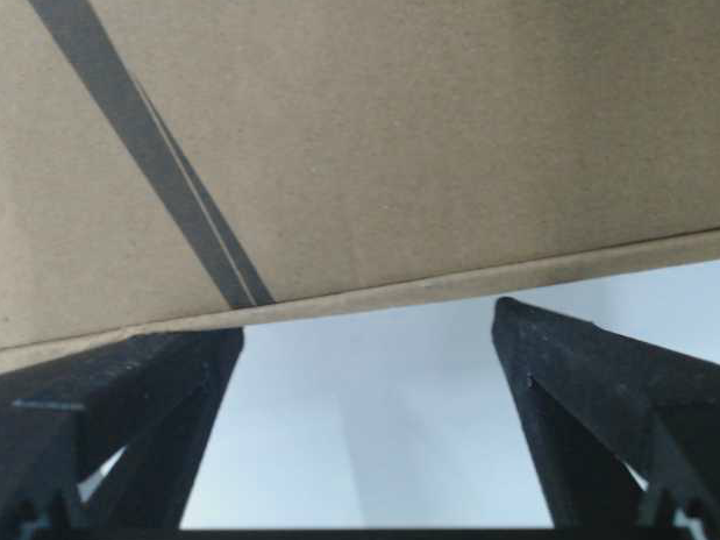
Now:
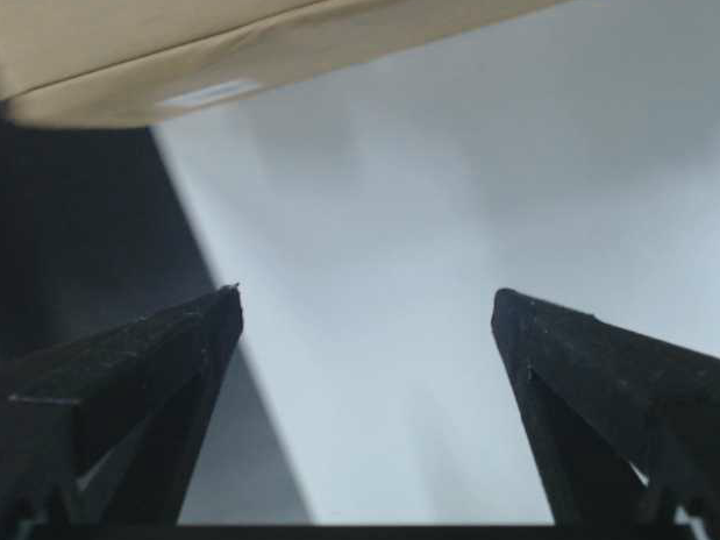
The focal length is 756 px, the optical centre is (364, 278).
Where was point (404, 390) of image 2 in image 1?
[296, 519]
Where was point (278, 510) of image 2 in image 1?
out of view
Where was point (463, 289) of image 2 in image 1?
[362, 437]
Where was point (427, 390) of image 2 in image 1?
[318, 521]
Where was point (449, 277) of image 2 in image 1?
[350, 425]
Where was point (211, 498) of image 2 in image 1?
out of view
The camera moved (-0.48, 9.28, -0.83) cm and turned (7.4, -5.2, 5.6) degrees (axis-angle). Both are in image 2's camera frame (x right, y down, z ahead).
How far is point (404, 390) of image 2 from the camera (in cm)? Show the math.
Same point in image 1: (296, 519)
Lens distortion: small
With the camera's turn undone = (296, 519) rotated by (-7.4, 5.2, -5.6) degrees = (393, 633)
Shift in y = 633 - 390 = 243 px
Pixels from centre = 633 - 278 = 355 px
Depth = (focal length · move down - pixels from centre · move ahead) / shift = (756 · 9.28 - 355 · (-0.83)) / 243 = (7015.68 - (-294.65)) / 243 = 7310.33 / 243 = 30.1 cm
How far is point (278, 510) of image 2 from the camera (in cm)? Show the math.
Same point in image 1: out of view, so can't triangulate
Estimated depth ≈ 31.5 cm
